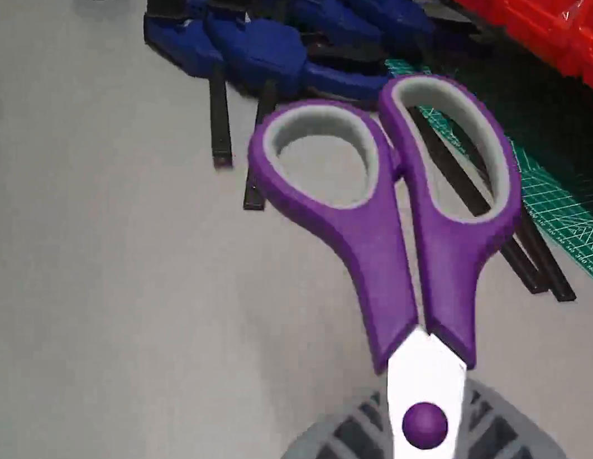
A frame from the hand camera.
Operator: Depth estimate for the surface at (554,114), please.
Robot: about 19.4 in
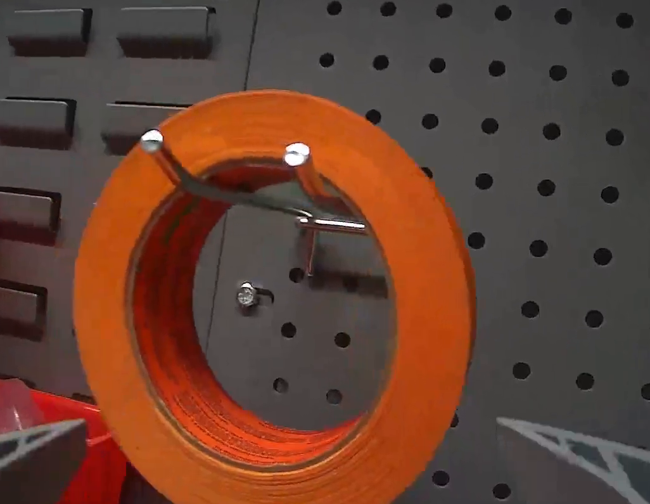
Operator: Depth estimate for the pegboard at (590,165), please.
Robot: about 9.9 in
